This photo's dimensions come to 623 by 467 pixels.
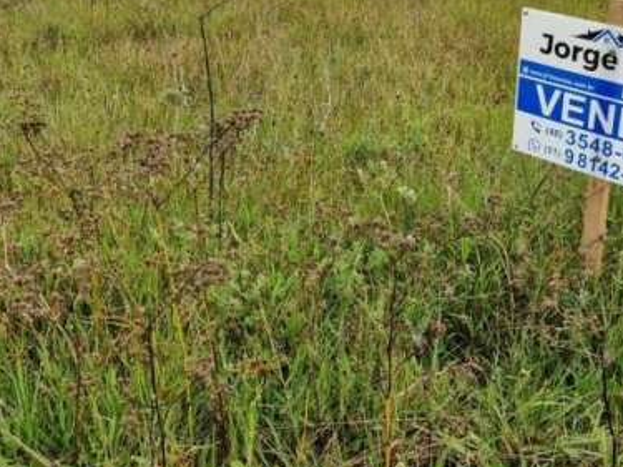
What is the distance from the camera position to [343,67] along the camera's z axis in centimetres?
464

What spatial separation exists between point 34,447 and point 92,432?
136mm

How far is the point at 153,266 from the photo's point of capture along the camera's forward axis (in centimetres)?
226

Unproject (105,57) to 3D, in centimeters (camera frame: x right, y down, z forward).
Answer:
(-134, -114, 488)

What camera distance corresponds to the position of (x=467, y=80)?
444 cm

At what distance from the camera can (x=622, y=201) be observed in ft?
9.26

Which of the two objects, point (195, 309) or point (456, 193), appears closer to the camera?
point (195, 309)

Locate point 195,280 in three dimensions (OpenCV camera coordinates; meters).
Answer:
(-0.26, 0.10, 1.73)

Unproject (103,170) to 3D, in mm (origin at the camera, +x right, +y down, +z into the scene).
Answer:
(-757, -230, 2774)

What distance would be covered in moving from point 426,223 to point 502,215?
0.39 m

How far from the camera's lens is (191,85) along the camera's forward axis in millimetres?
4338

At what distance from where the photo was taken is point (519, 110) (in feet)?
7.97

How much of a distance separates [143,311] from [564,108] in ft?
4.44

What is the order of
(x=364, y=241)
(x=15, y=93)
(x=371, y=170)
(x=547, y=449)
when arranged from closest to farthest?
(x=547, y=449), (x=364, y=241), (x=371, y=170), (x=15, y=93)

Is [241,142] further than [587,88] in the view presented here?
Yes

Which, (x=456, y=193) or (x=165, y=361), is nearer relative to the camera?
(x=165, y=361)

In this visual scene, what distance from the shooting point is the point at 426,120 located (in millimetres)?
3638

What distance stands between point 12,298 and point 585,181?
2.03 metres

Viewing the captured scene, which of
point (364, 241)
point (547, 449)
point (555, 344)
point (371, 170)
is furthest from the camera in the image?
point (371, 170)

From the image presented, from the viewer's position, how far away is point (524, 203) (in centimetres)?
270

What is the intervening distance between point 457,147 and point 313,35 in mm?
2421

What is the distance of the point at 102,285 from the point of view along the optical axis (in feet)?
7.45

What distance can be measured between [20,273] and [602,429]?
1460mm
